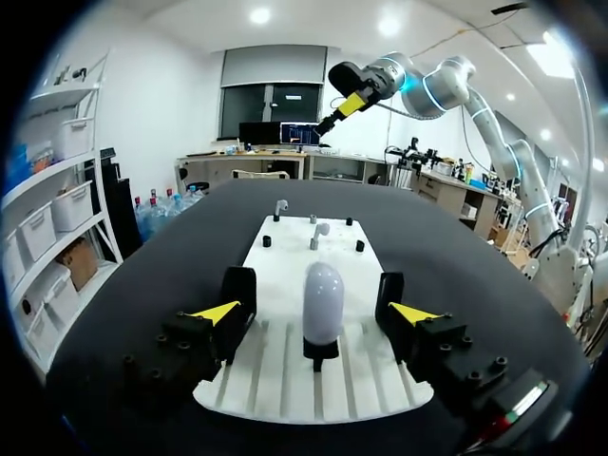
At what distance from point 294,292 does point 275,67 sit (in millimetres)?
3155

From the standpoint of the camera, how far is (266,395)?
0.088m

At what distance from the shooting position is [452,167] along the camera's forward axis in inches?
82.03

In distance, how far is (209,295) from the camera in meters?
0.170

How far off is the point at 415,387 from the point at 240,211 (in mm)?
379

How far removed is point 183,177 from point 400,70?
7.737ft

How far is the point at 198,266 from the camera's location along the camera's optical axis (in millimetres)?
207

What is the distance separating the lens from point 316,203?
44.0 centimetres

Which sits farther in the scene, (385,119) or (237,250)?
(385,119)

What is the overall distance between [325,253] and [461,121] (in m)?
3.500

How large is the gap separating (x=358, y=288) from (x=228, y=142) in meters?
3.001

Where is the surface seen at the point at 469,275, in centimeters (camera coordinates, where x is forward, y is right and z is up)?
(22.3, 23.0, -6.3)

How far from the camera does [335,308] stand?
0.105m

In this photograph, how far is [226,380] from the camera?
92mm

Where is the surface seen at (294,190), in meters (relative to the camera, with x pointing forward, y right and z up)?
(0.533, -0.050, 0.113)

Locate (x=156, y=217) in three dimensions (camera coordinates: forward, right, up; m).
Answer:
(1.277, -1.297, 0.124)

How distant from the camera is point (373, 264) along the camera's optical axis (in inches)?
9.06

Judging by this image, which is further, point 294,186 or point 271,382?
point 294,186

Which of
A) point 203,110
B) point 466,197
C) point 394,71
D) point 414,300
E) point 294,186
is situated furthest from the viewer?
point 203,110

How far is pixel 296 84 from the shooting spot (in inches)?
91.37

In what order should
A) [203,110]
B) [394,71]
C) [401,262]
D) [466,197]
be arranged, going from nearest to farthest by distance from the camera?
[401,262] < [394,71] < [466,197] < [203,110]

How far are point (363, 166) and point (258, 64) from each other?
2.202 m

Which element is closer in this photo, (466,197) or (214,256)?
(214,256)
